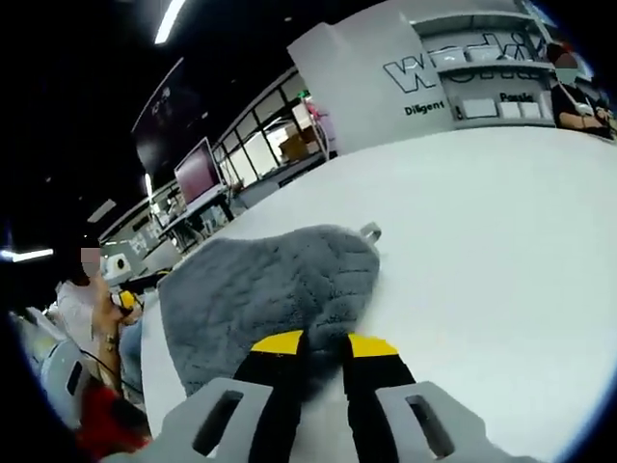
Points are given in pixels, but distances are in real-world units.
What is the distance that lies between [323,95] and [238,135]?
3.049m

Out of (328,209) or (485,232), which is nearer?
(485,232)

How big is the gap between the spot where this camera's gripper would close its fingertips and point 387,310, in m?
0.037

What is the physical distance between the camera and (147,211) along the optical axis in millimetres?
4336

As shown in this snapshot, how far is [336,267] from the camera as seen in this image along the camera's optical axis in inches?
5.73

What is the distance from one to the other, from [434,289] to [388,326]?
43mm

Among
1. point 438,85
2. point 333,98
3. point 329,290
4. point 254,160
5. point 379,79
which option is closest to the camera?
point 329,290

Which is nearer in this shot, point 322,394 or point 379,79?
point 322,394

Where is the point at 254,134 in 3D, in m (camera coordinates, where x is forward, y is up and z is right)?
(4.088, 2.440, -1.490)

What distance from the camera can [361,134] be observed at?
93.05 inches

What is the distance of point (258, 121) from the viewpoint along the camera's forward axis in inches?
149.83

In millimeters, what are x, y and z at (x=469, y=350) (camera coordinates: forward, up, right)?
(77, -60, 82)

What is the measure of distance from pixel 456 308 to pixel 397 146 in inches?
31.42

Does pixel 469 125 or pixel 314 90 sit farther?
pixel 314 90

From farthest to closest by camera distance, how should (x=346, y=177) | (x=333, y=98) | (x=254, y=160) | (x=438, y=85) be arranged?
(x=254, y=160)
(x=333, y=98)
(x=438, y=85)
(x=346, y=177)

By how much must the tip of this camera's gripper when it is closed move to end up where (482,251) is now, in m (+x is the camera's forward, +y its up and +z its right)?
(0.001, 0.046, 0.123)

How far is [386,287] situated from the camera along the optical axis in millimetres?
150

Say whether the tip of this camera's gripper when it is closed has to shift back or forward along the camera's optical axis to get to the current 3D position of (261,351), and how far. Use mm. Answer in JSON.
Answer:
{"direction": "back", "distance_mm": 46}

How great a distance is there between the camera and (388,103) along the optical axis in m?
1.999

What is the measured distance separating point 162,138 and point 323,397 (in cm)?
106.5

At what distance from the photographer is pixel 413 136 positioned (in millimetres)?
2101

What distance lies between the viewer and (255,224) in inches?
19.99

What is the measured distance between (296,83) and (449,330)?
403.5 cm

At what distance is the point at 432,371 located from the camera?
7.9cm

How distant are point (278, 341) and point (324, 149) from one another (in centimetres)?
281.7

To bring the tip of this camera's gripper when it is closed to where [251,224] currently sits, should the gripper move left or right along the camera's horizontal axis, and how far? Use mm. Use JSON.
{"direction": "left", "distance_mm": 198}

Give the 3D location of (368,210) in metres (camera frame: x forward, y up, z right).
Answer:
(0.288, 0.043, 0.071)
